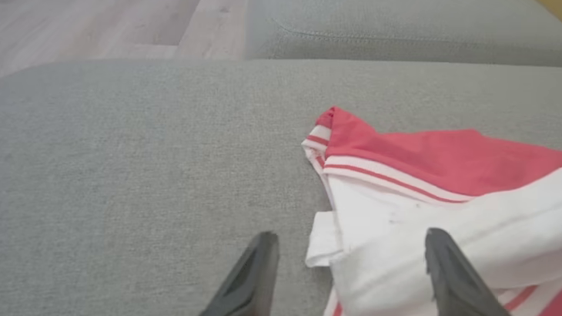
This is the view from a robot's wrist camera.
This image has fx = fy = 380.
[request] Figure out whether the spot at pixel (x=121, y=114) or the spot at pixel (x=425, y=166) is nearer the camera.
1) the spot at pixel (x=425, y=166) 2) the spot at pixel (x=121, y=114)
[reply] 1)
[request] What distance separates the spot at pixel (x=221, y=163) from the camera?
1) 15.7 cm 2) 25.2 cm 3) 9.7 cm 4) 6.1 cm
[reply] 2)
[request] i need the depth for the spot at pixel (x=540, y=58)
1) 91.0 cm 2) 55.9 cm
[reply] 2)
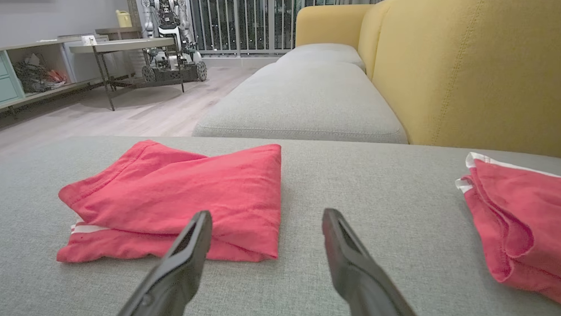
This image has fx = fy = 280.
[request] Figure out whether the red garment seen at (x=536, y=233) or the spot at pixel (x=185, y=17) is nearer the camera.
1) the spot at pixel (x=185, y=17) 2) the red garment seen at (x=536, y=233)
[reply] 2)
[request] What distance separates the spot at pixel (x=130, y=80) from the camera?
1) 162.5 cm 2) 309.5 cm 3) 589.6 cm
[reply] 2)
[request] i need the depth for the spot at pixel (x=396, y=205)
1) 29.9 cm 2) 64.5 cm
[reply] 1)
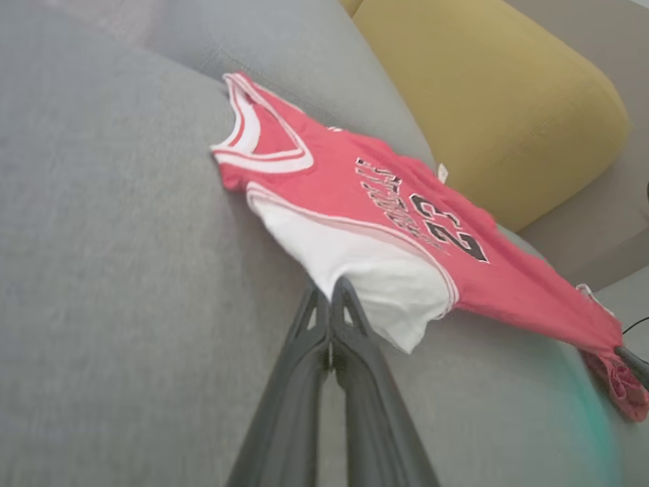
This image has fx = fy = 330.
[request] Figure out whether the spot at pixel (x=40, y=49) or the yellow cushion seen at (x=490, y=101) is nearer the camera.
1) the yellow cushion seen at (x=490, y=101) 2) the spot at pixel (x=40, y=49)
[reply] 2)
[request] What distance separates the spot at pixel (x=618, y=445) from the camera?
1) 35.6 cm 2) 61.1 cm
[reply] 1)
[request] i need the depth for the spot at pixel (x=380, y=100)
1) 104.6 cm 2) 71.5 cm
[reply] 2)
